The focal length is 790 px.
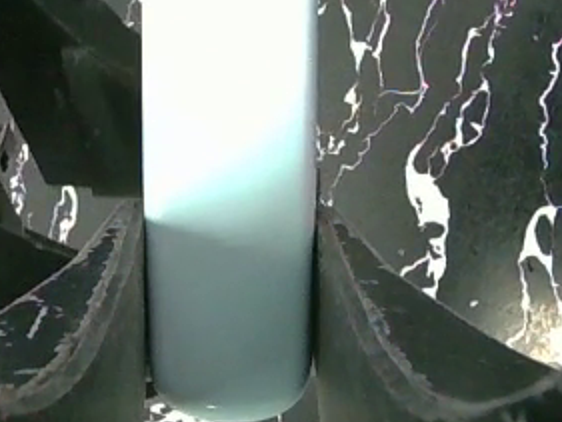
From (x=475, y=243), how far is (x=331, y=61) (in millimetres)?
101

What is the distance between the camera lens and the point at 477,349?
0.277ft

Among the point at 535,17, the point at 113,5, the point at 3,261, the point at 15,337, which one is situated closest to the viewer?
the point at 15,337

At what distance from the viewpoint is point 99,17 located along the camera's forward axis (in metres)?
0.175

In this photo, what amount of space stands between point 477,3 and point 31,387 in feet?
0.885

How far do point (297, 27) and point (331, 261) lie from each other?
0.036 m

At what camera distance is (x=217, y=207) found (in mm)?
125

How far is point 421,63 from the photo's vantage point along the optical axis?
0.317m

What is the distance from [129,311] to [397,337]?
0.043m

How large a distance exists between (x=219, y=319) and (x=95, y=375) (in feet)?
0.138

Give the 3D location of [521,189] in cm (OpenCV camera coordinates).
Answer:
(8.8, -0.9, 29.3)

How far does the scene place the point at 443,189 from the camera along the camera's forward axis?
0.312 m

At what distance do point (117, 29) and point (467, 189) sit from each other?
171 mm

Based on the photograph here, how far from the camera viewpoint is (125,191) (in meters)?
0.212

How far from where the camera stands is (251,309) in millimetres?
129

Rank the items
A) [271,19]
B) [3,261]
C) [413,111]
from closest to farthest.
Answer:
1. [271,19]
2. [3,261]
3. [413,111]

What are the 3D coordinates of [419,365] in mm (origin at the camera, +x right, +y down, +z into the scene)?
(13, 15, 78)

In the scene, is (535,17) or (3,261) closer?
(3,261)

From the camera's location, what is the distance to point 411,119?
320mm

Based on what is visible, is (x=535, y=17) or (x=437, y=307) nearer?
(x=437, y=307)

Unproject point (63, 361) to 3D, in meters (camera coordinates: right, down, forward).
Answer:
(-0.022, 0.015, 0.080)

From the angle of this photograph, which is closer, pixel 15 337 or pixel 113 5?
pixel 15 337

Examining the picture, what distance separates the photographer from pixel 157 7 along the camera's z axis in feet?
0.389
